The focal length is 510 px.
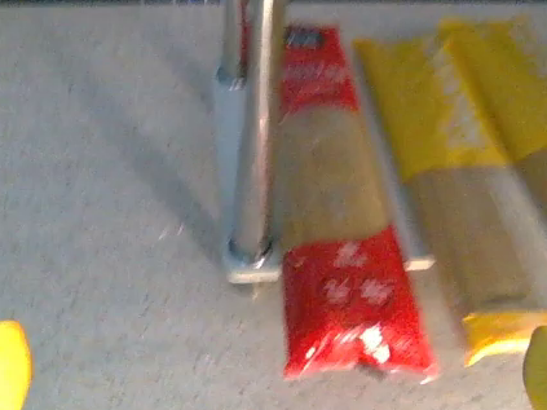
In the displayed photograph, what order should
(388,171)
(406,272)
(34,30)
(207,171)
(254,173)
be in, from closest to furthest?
(254,173), (406,272), (388,171), (207,171), (34,30)

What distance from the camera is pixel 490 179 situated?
35.2cm

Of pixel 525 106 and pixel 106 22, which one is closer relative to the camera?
pixel 525 106

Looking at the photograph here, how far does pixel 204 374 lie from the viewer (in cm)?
35.9

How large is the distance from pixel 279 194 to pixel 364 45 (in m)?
0.177

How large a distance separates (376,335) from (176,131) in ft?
0.892

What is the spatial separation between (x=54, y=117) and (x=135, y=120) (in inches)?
2.94

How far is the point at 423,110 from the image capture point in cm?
37.9

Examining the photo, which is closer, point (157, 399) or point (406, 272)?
point (406, 272)

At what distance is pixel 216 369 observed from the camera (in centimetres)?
36.2

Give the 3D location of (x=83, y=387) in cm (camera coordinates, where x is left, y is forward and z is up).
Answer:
(12.9, 34.8, -12.3)

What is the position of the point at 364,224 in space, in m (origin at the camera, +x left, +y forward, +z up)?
(-0.057, 0.323, -0.012)

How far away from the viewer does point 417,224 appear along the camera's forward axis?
347 mm

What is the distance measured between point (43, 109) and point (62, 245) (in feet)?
0.489

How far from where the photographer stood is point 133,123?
46.7 centimetres

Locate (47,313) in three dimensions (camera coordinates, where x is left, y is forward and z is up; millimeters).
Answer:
(166, 371, -79)

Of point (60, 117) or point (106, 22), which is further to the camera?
point (106, 22)

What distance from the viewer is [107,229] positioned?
409mm

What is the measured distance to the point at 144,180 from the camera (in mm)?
436

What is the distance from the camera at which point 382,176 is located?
1.204ft

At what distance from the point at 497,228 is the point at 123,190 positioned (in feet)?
0.960

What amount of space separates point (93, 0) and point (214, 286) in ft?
1.220

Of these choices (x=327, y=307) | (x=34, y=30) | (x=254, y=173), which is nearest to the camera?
(x=254, y=173)
